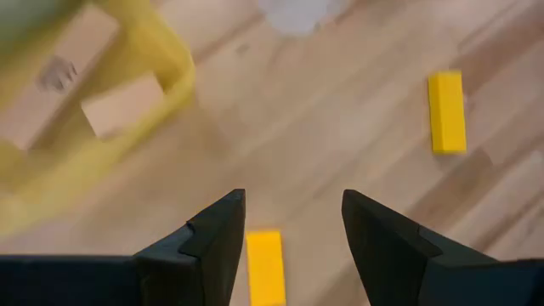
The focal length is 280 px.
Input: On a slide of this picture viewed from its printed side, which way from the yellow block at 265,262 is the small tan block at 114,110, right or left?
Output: Left
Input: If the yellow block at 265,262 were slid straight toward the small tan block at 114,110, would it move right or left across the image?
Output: Left
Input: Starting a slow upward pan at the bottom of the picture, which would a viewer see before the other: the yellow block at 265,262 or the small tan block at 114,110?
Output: The yellow block
